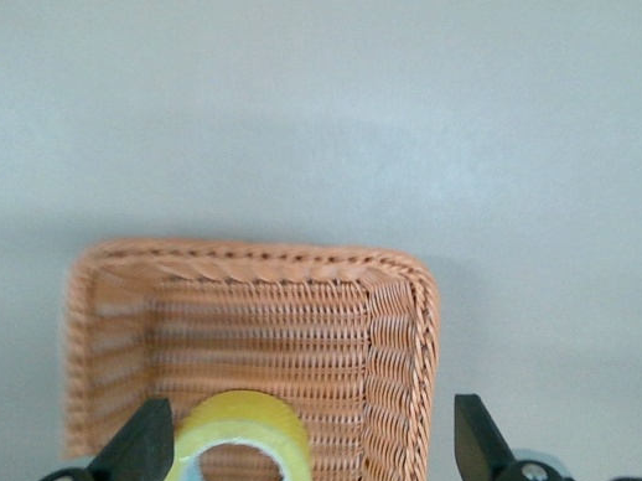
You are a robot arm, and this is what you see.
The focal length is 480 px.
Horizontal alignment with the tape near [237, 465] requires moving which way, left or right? It's left for the tape near [237, 465].
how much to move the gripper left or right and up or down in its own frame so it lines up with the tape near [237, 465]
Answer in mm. Move the gripper 70 mm to the left and 143 mm down.
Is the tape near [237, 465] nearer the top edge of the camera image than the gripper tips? No.
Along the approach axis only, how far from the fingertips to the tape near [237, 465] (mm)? 187 mm or so.
